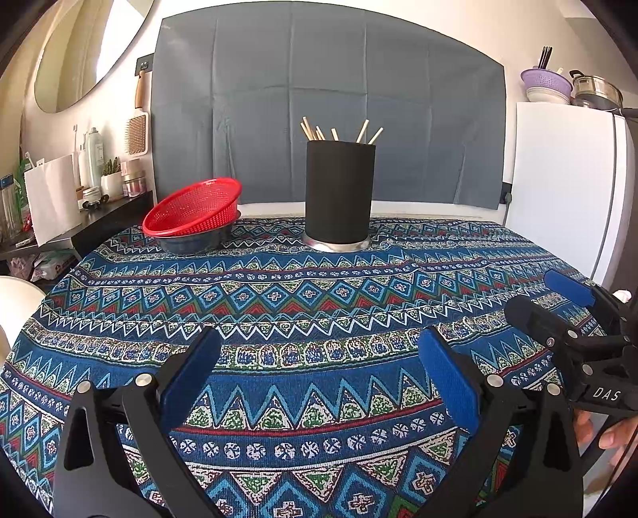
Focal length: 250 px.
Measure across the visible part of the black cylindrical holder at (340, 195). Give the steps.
True size ≈ 10.2 cm
Opposite edges: (305, 195), (371, 197)
Size in pixels = √((371 - 305)² + (197 - 195)²) = 66 px
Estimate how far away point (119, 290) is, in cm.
24.1
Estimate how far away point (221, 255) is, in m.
0.346
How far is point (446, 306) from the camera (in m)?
0.244
